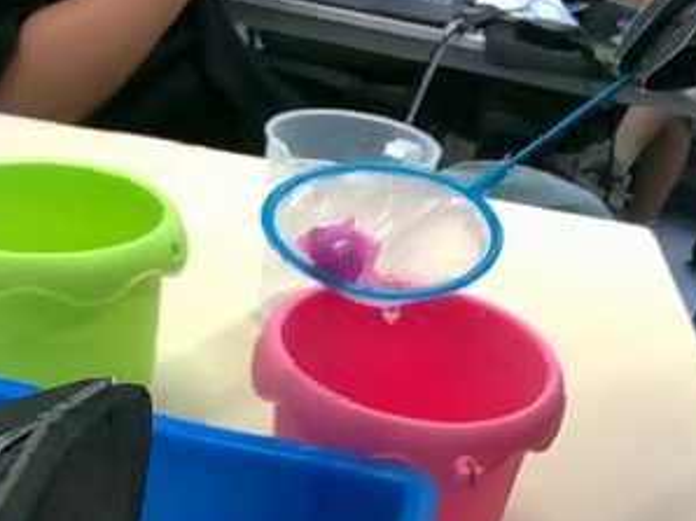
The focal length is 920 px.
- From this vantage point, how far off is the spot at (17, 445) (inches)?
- Roughly 2.8in.
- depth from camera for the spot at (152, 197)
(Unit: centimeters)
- Roughly 39.5cm.
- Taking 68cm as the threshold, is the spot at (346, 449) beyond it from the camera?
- No.
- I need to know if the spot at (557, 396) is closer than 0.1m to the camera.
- No.
